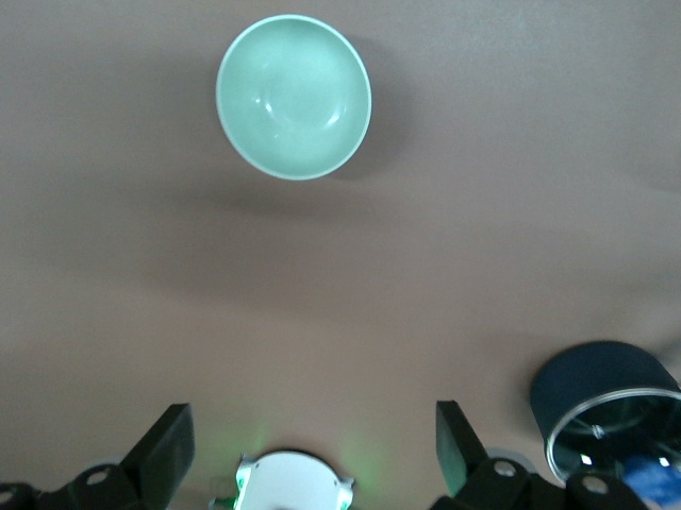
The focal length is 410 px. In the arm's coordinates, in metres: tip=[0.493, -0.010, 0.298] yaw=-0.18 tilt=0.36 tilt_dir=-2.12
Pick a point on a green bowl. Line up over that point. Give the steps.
Green bowl: at (294, 89)
Spot straight below the gripper: (368, 187)
Error right in the image ≈ -0.072 m
Error up in the image ≈ 0.098 m
Image right, in the arm's axes = (cos(yaw), sin(yaw)) = (cos(-0.18), sin(-0.18)) = (0.984, -0.179)
Image up, in the arm's axes = (-sin(yaw), cos(yaw)) = (0.179, 0.984)
Move = error right * image right + error up * image up = -0.072 * (0.984, -0.179) + 0.098 * (0.179, 0.984) = (-0.053, 0.109) m
New position = tip + move = (0.493, -0.010) + (-0.053, 0.109) = (0.440, 0.099) m
Length of the move = sqrt((-0.053)^2 + 0.109^2) = 0.121 m
Lined up to begin with (within 0.02 m)? 0.121 >= 0.02, so no
